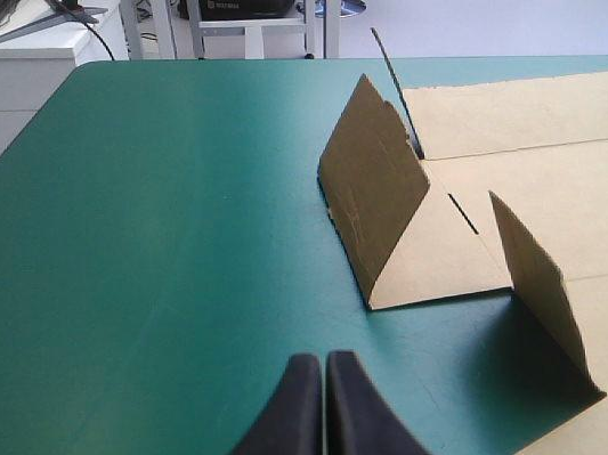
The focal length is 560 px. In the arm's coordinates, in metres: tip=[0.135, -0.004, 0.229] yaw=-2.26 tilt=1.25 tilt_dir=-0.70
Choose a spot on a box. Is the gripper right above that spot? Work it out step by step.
Box: at (374, 194)
Where the gripper would land: below the image
Error right in the image ≈ 0.047 m
Error up in the image ≈ 0.263 m
Image right, in the arm's axes = (cos(yaw), sin(yaw)) = (cos(-2.26), sin(-2.26)) = (-0.636, -0.772)
Image up, in the arm's axes = (-sin(yaw), cos(yaw)) = (0.772, -0.636)
Move = error right · image right + error up · image up = 0.047 · (-0.636, -0.772) + 0.263 · (0.772, -0.636) = (0.173, -0.204) m
Goal = tip + move = (0.135, -0.004) + (0.173, -0.204) = (0.308, -0.208) m
Distance to move = √(0.173² + (-0.204)²) = 0.267 m
Lined up (within 0.02 m)? 0.267 ≥ 0.02, so no
